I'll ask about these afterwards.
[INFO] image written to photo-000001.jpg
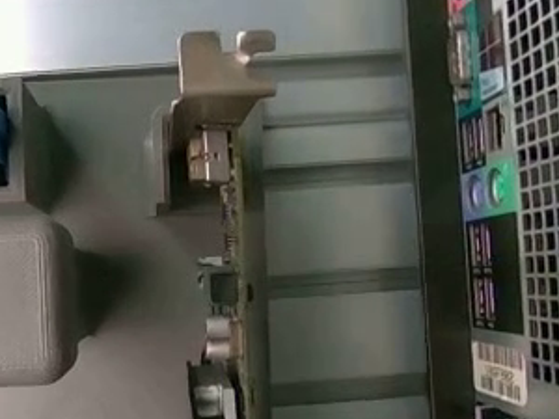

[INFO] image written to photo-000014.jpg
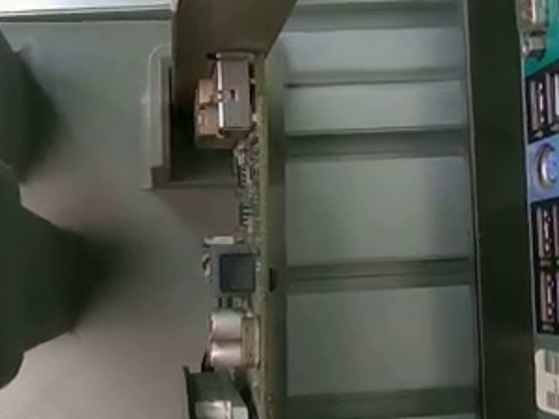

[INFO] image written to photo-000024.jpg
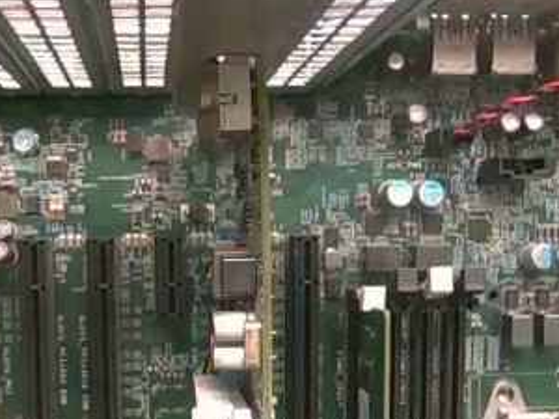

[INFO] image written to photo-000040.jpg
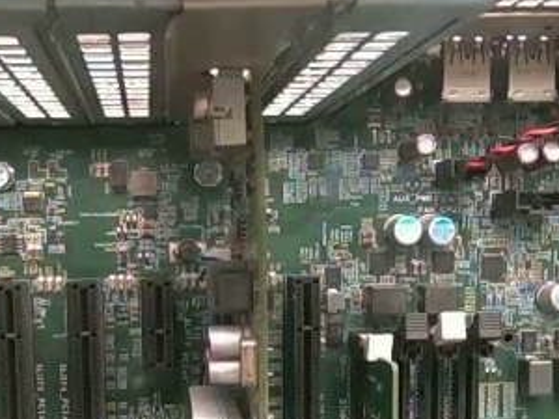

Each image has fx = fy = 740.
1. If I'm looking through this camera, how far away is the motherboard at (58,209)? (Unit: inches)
8.0 inches
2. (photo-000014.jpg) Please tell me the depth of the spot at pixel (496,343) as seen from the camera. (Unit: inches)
8.4 inches
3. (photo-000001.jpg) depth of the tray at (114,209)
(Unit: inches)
10.3 inches
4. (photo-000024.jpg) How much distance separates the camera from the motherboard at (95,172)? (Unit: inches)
8.8 inches
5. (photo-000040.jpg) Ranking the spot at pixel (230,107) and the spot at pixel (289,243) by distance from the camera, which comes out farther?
the spot at pixel (289,243)
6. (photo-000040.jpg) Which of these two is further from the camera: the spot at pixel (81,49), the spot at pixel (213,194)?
the spot at pixel (213,194)
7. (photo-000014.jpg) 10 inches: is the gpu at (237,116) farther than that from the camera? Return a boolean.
false
